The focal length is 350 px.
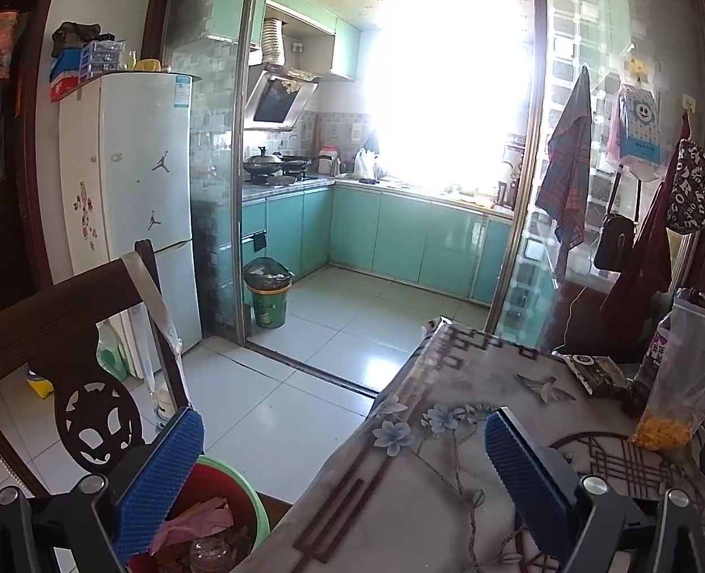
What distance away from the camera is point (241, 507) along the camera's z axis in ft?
1.40

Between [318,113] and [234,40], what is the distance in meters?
2.02

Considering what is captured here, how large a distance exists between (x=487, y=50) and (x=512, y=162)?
3.393 ft

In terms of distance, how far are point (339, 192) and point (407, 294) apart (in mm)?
1012

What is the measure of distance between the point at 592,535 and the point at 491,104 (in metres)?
3.15

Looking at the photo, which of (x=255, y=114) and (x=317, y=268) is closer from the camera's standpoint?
(x=255, y=114)

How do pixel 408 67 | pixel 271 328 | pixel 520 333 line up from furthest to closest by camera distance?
pixel 408 67 → pixel 271 328 → pixel 520 333

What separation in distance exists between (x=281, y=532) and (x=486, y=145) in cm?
302.3

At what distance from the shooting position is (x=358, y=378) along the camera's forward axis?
5.627 feet

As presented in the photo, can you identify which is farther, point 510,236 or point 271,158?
point 271,158

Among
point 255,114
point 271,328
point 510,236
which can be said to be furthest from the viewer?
point 255,114

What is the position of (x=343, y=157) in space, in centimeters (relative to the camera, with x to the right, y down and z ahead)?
(-8.4, -126.1, 324.3)

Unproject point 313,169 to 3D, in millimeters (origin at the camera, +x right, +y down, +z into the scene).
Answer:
(-356, -1088, 3091)

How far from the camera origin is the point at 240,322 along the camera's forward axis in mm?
1874

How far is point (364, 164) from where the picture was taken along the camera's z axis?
293.7cm

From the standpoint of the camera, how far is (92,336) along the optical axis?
17.34 inches

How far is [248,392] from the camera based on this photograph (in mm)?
1538

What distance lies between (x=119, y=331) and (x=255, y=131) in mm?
1837

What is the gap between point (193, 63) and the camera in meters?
1.45

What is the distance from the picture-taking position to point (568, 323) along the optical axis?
106.2 cm

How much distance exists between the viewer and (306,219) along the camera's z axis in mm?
2628

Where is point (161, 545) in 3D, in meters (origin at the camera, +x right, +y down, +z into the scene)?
(-0.289, 0.383, 0.358)

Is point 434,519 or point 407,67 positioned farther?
point 407,67
